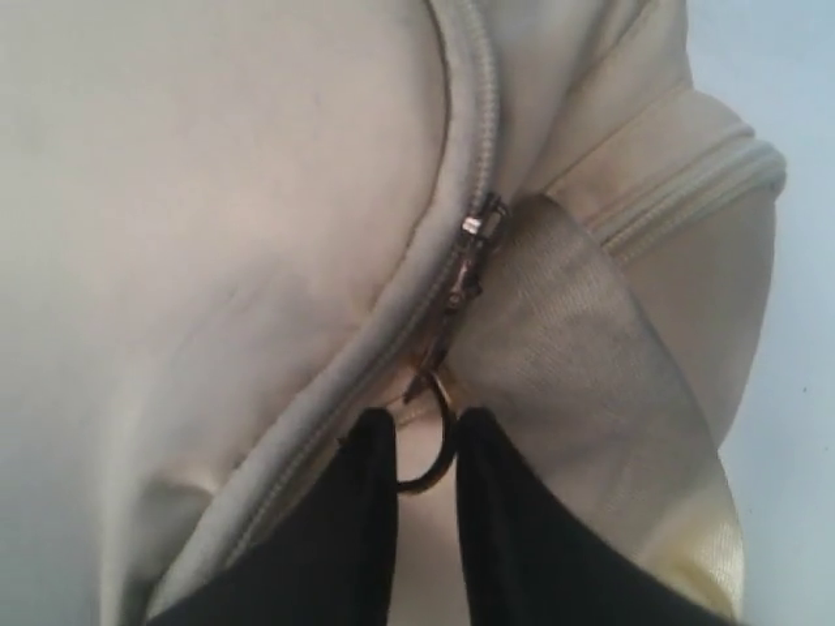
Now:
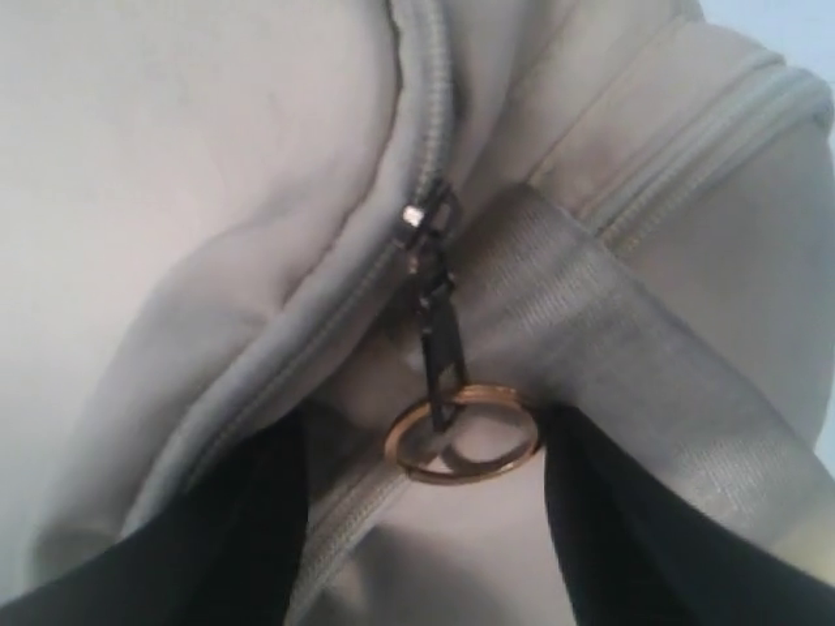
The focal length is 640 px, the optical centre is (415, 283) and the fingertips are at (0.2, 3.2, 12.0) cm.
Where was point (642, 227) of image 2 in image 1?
[633, 247]
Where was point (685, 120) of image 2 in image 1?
[676, 168]
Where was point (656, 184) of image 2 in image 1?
[649, 214]
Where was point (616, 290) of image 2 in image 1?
[612, 292]
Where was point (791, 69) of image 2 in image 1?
[758, 142]
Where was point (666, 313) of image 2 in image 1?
[644, 319]
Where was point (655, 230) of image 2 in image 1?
[643, 251]
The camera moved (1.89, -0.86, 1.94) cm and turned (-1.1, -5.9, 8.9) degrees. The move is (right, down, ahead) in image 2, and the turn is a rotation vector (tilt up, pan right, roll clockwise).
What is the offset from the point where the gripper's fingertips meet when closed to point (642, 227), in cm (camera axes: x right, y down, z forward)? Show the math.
In image 1: (633, 247)
Lens distortion: small
With the camera's turn undone = (633, 247) rotated by (1.1, 5.9, -8.9) degrees = (700, 193)
Shift in x = 700 − 642 = 58 px
Pixels from centre = 700 − 415 = 285 px
Depth = (focal length × move right − pixels from centre × move ahead) ÷ shift = (640 × 1.89 − 285 × 1.94) ÷ 58 = (1209.6 − 552.9) ÷ 58 = 656.7 ÷ 58 = 11.3 cm
Right of the camera = (x − centre x) × depth ÷ focal length = (642 − 415) × 11.3 ÷ 640 = 4.0 cm
Down from the camera = (y − centre y) × depth ÷ focal length = (227 − 283) × 11.3 ÷ 640 = -1.0 cm
Offset = (right, down, depth) − fingertips = (4.0, -1.0, 11.3) − (0.2, 3.2, 12.0) = (3.8, -4.2, -0.7) cm
Would the fingertips close on that exact spot? no
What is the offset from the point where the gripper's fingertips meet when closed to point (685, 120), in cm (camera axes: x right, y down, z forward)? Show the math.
In image 1: (676, 168)
Lens distortion: small
With the camera's turn undone = (676, 168) rotated by (1.1, 5.9, -8.9) degrees = (734, 103)
Shift in x = 734 − 685 = 49 px
Pixels from centre = 734 − 415 = 319 px
Depth = (focal length × move right − pixels from centre × move ahead) ÷ shift = (640 × 1.89 − 319 × 1.94) ÷ 49 = (1209.6 − 618.86) ÷ 49 = 590.74 ÷ 49 = 12.1 cm
Right of the camera = (x − centre x) × depth ÷ focal length = (685 − 415) × 12.1 ÷ 640 = 5.1 cm
Down from the camera = (y − centre y) × depth ÷ focal length = (120 − 283) × 12.1 ÷ 640 = -3.1 cm
Offset = (right, down, depth) − fingertips = (5.1, -3.1, 12.1) − (0.2, 3.2, 12.0) = (4.9, -6.3, 0.1) cm
Would the fingertips close on that exact spot? no
